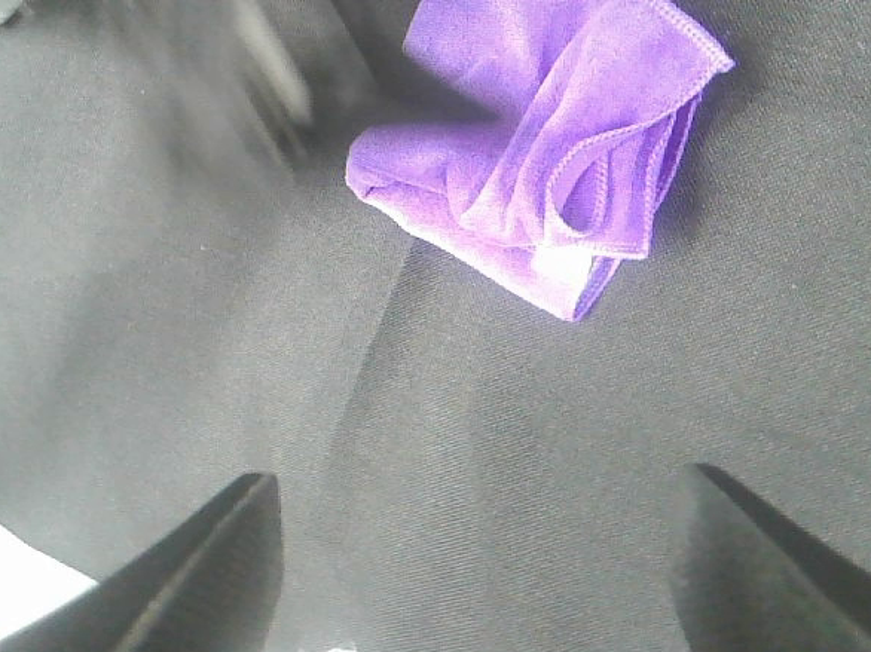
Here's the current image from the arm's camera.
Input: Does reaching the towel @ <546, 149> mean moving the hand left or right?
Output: The towel @ <546, 149>? right.
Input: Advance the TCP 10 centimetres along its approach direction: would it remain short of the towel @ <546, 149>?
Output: Yep.
